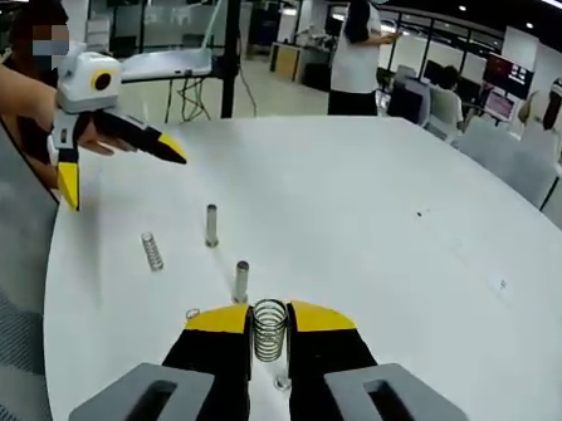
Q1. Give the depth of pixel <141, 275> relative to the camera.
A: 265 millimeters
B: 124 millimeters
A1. A

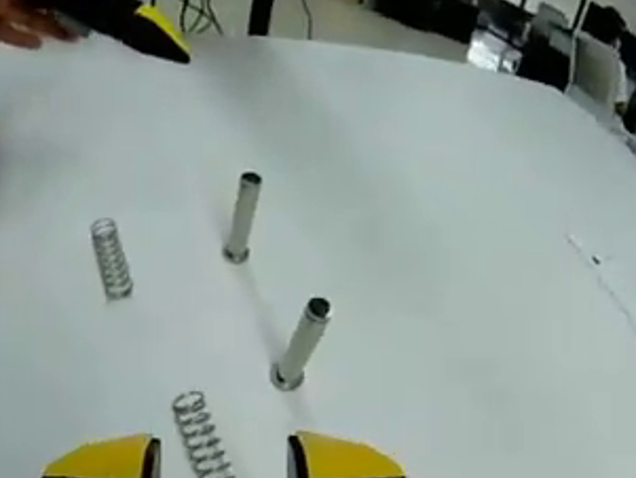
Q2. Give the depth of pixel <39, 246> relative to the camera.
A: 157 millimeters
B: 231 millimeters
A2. B

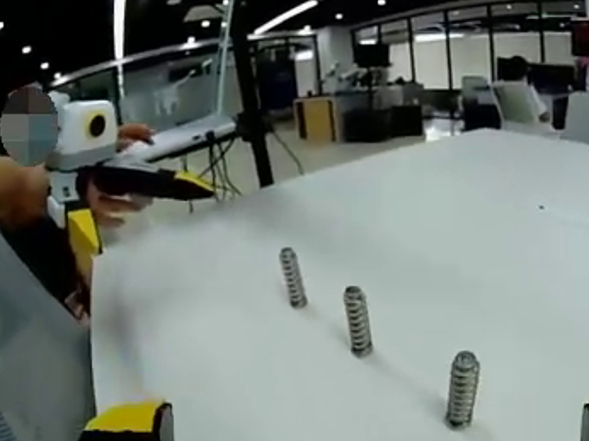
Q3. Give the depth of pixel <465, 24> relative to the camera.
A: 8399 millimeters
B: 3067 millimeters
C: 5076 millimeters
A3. C

